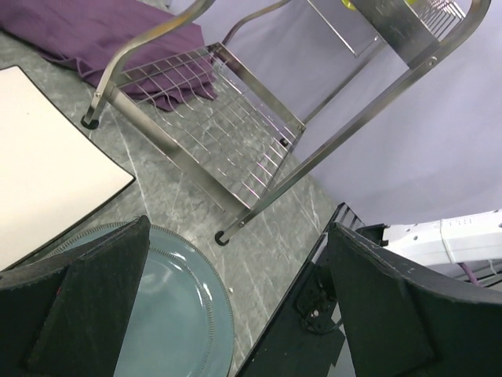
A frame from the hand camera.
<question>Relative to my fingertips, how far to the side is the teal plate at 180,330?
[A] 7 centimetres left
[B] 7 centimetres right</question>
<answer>A</answer>
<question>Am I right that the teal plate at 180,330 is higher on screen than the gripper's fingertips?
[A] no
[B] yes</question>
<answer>A</answer>
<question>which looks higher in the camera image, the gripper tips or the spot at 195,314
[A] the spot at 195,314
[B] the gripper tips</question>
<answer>B</answer>
